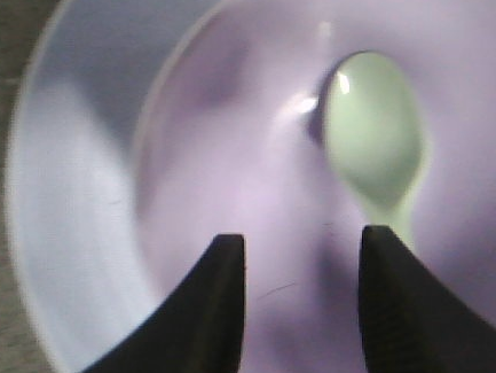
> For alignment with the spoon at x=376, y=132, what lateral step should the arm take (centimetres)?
Right: 2.7 centimetres.
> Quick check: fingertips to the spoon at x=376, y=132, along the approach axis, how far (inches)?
2.9 inches.
